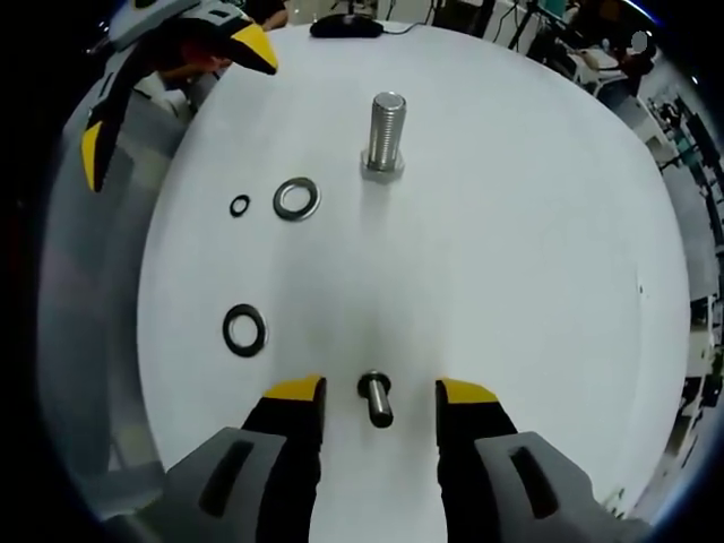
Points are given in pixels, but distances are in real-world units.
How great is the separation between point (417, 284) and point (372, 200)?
0.065 meters

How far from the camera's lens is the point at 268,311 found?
14.5cm

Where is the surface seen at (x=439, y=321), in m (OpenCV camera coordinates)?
(0.044, 0.029, 0.149)

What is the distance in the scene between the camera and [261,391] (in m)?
0.135

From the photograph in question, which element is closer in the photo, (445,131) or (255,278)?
(255,278)

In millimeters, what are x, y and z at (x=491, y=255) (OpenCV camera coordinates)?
(87, -15, 159)

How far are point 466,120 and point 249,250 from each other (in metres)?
0.224

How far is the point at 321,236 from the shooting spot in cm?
15.6

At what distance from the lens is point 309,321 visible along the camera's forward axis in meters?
0.145

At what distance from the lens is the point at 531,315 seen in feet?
0.499

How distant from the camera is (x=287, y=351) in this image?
5.56 inches

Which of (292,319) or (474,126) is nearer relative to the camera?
(292,319)

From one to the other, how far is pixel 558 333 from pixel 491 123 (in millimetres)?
208

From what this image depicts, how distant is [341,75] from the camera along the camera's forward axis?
7.54 inches

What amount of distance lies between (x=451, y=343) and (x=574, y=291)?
5.22 inches

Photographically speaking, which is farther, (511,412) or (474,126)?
(474,126)

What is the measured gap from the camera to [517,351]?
0.147 metres
